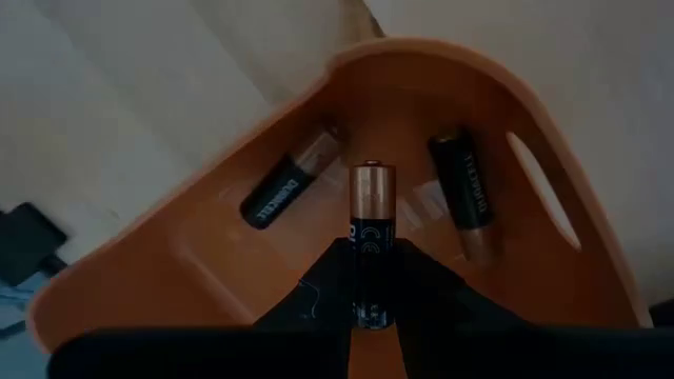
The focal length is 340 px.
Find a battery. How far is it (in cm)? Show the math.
Pixel: (373, 175)
Endpoints: (370, 329), (373, 161)
Apparent size = sqrt((373 - 370)^2 + (329 - 161)^2) = 168 px
Physical size ≈ 4.6 cm
Distance from the camera = focal length * physical size / apparent size = 340 * 4.6 / 168 = 9.3 cm
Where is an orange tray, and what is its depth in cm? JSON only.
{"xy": [193, 270], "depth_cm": 15.0}
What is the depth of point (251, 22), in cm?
11.3
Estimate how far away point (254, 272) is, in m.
0.16
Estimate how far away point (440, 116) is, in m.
0.12
